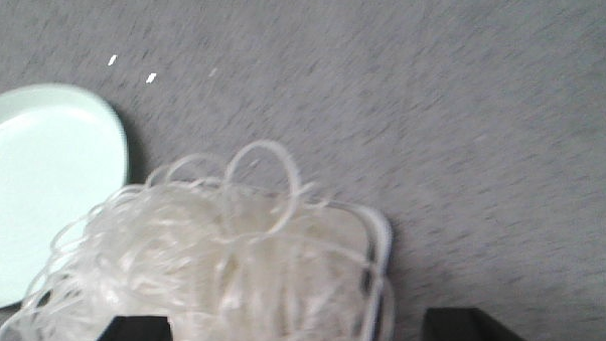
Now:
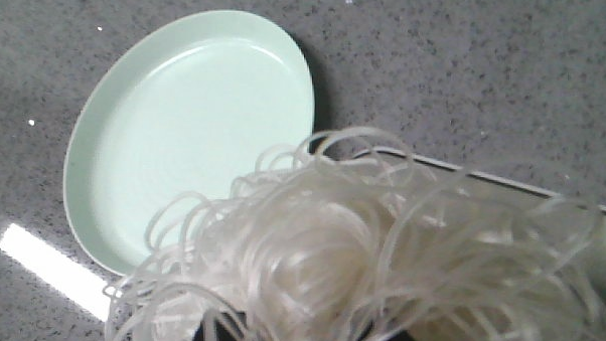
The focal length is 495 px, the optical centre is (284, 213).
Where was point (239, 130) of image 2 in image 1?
[66, 179]
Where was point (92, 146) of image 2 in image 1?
out of view
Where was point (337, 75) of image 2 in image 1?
[147, 130]
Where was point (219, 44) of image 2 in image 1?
[44, 112]
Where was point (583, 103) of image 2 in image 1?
[313, 137]
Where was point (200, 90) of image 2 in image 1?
[28, 149]
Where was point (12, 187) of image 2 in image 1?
out of view
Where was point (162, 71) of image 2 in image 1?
out of view
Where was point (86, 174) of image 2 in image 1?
out of view
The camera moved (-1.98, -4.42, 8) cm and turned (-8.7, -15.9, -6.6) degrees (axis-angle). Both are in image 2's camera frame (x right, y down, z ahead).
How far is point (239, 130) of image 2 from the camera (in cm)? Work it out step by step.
In image 1: (66, 179)
Lens distortion: small
Corrected for the turn = (66, 179) rotated by (8.7, 15.9, 6.6) degrees = (221, 91)
Parallax in y = 91 - 130 = -39 px
Pixels from centre = 91 - 213 = -122 px
Depth = (focal length × move down - pixels from centre × move ahead) / parallax = (495 × (-4.42) - (-122) × 8) / (-39) = (-2187.9 - (-976)) / (-39) = -1211.9 / (-39) = 31.1 cm
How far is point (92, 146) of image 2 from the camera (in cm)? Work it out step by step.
In image 1: out of view, so can't triangulate
Depth by eye ≈ 35.5 cm
